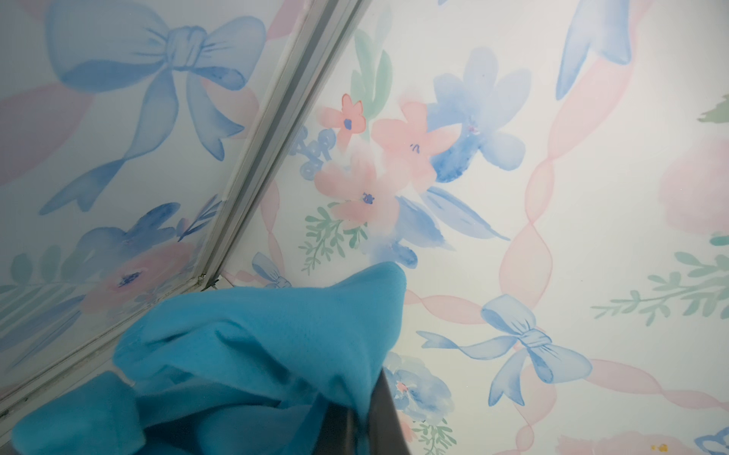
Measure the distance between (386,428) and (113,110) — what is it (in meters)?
0.236

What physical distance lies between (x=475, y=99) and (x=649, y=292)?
0.253m

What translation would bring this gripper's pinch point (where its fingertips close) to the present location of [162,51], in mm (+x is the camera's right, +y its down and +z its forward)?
(-128, -162, 73)

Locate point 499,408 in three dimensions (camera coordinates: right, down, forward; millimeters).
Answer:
(213, 249, 386)

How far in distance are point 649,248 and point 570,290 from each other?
0.074 m

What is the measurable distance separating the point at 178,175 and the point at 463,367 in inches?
17.26

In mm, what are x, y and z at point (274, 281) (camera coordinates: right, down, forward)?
(-156, 84, 471)

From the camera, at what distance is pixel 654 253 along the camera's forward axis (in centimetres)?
24.3

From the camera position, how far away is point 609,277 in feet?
0.868

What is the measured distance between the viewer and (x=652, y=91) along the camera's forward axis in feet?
0.662

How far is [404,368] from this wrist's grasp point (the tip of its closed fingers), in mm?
380

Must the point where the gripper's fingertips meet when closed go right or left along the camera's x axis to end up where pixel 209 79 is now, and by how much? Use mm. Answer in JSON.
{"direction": "left", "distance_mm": 123}

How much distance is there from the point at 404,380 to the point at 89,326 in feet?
1.551

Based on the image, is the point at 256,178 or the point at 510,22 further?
the point at 256,178

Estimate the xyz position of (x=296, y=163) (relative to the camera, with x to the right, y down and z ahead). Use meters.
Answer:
(-0.086, -0.090, 0.350)

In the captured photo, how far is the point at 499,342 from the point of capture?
0.343 meters

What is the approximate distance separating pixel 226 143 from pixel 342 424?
11.89 inches

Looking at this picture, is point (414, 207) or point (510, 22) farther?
point (414, 207)

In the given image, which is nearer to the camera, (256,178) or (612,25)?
(612,25)

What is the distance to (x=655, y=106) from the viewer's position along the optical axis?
0.204m

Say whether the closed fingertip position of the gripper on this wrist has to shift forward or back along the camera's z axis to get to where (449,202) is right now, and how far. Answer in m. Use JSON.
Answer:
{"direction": "forward", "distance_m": 0.200}

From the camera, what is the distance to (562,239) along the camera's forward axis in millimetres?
267

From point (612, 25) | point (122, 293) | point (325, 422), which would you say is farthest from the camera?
point (122, 293)

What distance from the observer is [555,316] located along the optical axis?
0.301 metres

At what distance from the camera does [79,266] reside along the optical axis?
9.86 inches

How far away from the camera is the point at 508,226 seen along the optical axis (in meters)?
0.281

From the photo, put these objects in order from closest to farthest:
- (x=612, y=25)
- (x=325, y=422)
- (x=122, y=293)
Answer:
1. (x=325, y=422)
2. (x=612, y=25)
3. (x=122, y=293)
